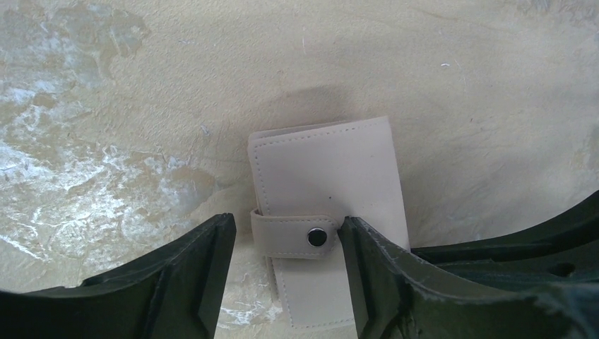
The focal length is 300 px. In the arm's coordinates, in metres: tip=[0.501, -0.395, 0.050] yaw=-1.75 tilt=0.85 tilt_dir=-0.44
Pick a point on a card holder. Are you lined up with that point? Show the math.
Card holder: at (325, 173)
Spot straight below the gripper: (287, 221)
Offset right in the picture ≈ 0.017 m
Offset up in the picture ≈ 0.023 m
Picture right, in the arm's axes = (cos(yaw), sin(yaw)) = (cos(-1.75), sin(-1.75)) = (-0.178, -0.984)
Picture up, in the arm's axes = (-sin(yaw), cos(yaw)) = (0.984, -0.178)
Move = offset right × picture right + offset up × picture up = 0.017 × (-0.178, -0.984) + 0.023 × (0.984, -0.178) = (0.020, -0.021) m
Goal = tip + move = (0.501, -0.395) + (0.020, -0.021) = (0.521, -0.416) m
Distance to move = √(0.020² + (-0.021)²) = 0.029 m
Lined up (within 0.02 m)? 0.029 ≥ 0.02, so no
